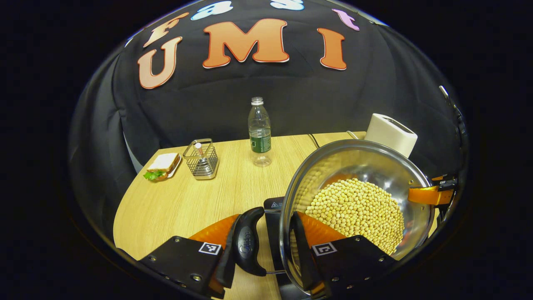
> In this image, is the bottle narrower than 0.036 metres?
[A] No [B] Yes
A
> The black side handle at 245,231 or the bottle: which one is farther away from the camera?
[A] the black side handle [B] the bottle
B
